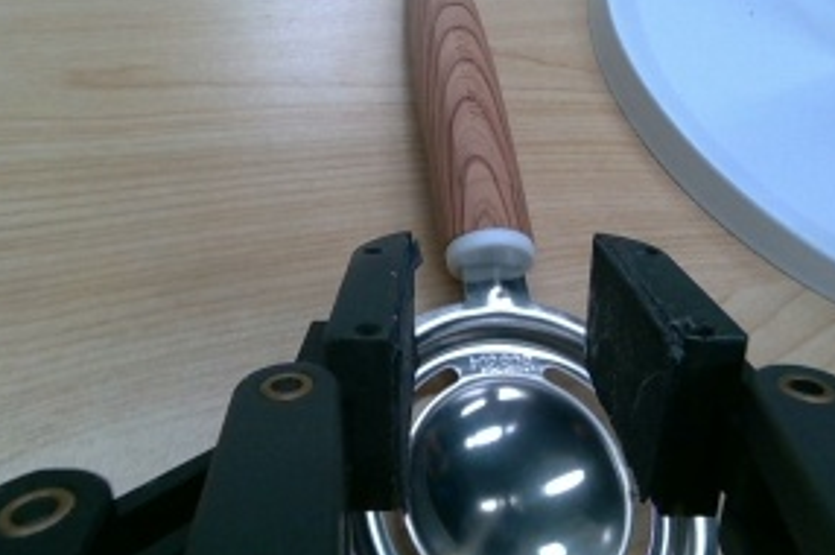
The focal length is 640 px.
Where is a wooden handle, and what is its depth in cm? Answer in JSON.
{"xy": [468, 144], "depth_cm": 14.7}
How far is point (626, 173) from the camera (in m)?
0.182
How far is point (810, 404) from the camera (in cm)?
6.7
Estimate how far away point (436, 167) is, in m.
0.151
